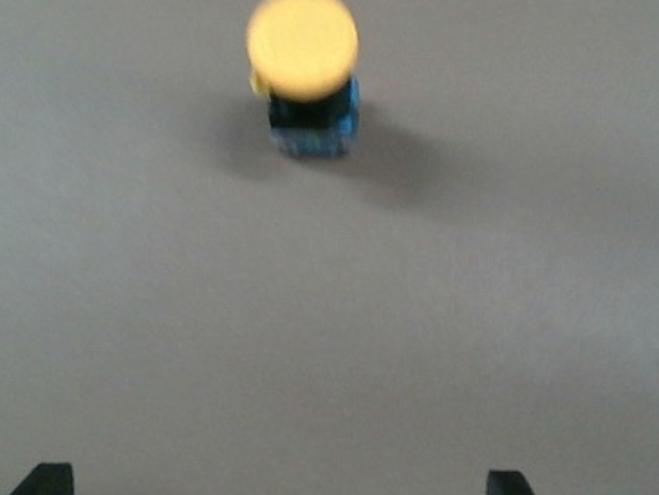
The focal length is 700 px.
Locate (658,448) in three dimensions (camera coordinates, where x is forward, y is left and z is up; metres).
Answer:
(0.271, -0.128, -0.078)

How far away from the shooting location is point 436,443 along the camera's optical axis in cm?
27.5

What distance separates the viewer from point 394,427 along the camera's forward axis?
0.910 ft

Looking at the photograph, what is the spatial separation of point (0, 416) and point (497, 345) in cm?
20.5

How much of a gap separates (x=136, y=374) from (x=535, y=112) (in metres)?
0.20

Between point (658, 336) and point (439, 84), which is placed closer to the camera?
point (658, 336)

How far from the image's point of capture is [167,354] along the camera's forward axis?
28.8cm

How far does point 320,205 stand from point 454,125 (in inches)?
2.68

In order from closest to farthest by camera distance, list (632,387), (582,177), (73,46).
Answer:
(632,387) → (582,177) → (73,46)

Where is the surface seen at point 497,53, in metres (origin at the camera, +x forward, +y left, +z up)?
(0.313, -0.075, 0.087)

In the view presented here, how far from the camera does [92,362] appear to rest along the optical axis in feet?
0.95

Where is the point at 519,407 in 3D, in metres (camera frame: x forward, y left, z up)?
(0.277, -0.075, -0.063)

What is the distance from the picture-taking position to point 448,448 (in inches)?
10.81

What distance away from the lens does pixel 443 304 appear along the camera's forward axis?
0.29m

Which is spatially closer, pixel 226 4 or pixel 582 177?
pixel 582 177

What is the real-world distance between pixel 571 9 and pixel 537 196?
0.09 m

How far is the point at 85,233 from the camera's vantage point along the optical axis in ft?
0.99

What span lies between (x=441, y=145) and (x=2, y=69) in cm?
20.5

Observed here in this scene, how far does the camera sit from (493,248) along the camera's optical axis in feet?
0.96

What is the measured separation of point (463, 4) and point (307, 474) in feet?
0.71

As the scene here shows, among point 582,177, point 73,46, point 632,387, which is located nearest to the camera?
point 632,387

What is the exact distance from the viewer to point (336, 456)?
0.905ft
